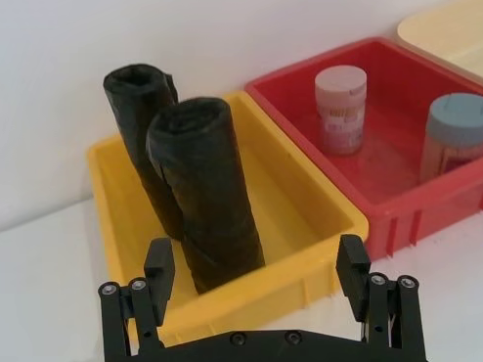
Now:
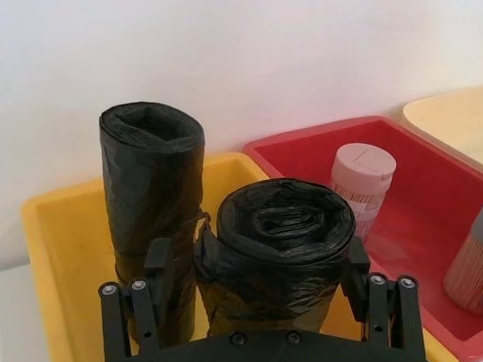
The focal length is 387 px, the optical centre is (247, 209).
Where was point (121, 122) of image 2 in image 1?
[116, 81]
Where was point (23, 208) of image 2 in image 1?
[89, 152]
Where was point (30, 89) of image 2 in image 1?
[79, 69]
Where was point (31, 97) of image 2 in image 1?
[81, 74]
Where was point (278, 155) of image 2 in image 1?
[273, 88]
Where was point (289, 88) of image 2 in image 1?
[281, 28]
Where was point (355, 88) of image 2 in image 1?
[348, 15]
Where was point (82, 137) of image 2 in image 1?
hidden
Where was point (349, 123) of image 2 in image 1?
[343, 49]
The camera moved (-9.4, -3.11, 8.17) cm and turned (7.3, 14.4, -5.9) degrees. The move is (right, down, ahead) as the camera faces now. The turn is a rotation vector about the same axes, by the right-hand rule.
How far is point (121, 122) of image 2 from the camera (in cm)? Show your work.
Match in image 1: (116, 81)
Lens distortion: small
Without the rotation = (116, 81) rotated by (-7.3, -14.4, 5.9) degrees = (16, 103)
Shift in x = 16 - 121 = -105 px
Pixels from centre = 16 - 247 = -231 px
Depth = (focal length · move right - pixels from centre · move ahead) / shift = (387 · (-9.4) - (-231) · 8.17) / (-105) = (-3637.8 - (-1887.27)) / (-105) = -1750.53 / (-105) = 16.7 cm
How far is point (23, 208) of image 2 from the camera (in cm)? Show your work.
Match in image 1: (89, 152)
Lens distortion: small
Without the rotation = (89, 152) rotated by (-7.3, -14.4, 5.9) degrees = (-31, 174)
Shift in x = -31 - 23 = -54 px
Pixels from centre = -31 - 247 = -278 px
Depth = (focal length · move right - pixels from centre · move ahead) / shift = (387 · (-9.4) - (-278) · 8.17) / (-54) = (-3637.8 - (-2271.26)) / (-54) = -1366.54 / (-54) = 25.3 cm
